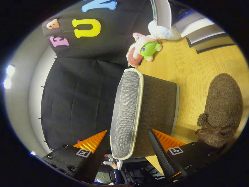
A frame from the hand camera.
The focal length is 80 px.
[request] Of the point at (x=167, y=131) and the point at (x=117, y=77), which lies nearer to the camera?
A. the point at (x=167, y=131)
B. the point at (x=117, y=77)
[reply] A. the point at (x=167, y=131)
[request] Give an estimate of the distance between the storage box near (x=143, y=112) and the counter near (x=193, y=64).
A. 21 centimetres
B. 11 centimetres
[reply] A. 21 centimetres
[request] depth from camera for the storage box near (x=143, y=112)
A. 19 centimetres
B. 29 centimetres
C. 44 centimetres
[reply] A. 19 centimetres
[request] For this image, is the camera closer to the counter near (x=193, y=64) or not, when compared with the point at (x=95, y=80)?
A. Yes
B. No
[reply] A. Yes
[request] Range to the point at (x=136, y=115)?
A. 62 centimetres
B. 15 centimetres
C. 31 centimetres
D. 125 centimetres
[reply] B. 15 centimetres
